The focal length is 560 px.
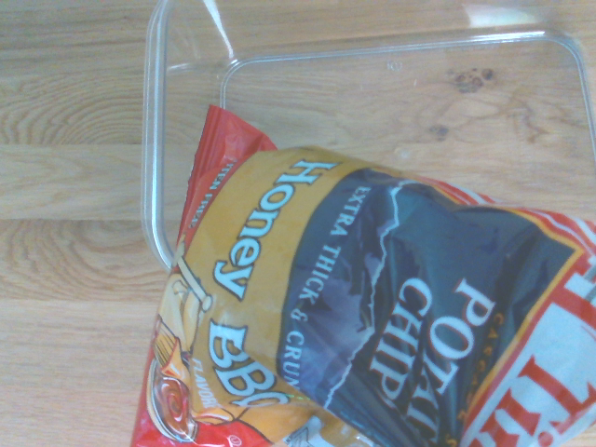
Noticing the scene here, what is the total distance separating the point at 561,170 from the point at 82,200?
0.296m

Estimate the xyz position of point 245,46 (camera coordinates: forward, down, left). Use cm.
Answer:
(37.4, -11.4, 3.6)

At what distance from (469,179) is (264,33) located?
0.164 meters

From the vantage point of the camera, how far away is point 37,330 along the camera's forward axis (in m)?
0.340

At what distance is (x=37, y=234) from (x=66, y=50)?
125 millimetres

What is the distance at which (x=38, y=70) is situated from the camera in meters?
0.377

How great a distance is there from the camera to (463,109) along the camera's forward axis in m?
0.358

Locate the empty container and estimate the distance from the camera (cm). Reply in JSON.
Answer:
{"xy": [372, 103], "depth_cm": 36.2}

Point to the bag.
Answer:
(354, 308)

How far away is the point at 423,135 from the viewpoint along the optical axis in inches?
14.00

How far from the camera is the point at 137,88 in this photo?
14.62 inches

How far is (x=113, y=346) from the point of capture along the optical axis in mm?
335

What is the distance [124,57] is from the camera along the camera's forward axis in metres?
0.377

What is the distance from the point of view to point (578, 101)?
1.166ft

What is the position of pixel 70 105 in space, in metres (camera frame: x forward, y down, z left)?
(0.371, -0.073, 0.149)

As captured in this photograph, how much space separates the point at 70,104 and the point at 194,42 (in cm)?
9.0
